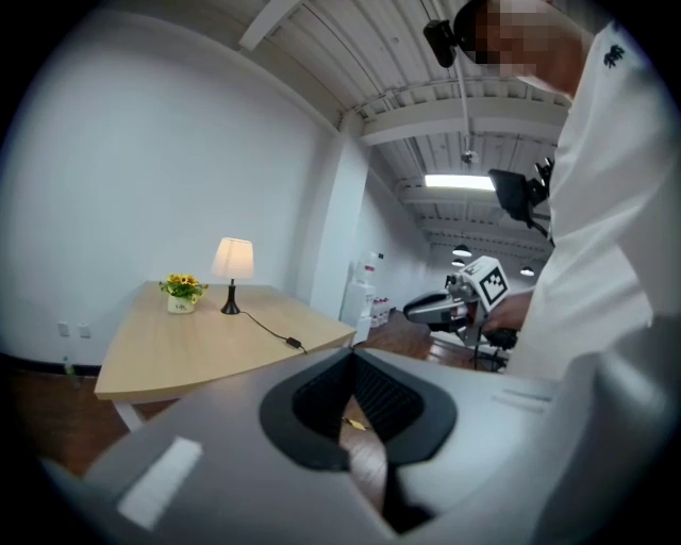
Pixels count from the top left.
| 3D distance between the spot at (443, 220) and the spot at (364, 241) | 3.31 m. |
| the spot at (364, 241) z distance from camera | 2.50 m. |
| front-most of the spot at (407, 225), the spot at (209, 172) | The spot at (209, 172). |
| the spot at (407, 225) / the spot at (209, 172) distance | 4.01 m. |
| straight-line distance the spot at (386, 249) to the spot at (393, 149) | 1.83 m. |
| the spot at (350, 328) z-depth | 0.84 m. |
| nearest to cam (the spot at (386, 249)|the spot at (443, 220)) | The spot at (386, 249). |
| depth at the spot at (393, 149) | 2.16 m. |
